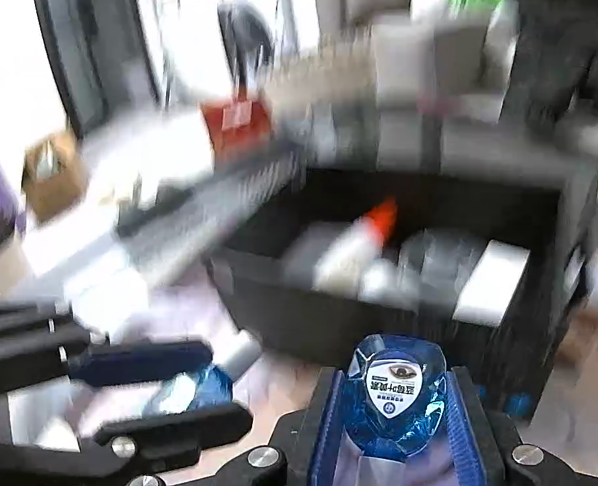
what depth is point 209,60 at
234.9 centimetres
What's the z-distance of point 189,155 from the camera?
190.3 centimetres
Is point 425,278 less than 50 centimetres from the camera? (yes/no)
yes
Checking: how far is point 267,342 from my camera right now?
23.0 centimetres
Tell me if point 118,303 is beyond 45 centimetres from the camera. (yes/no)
no
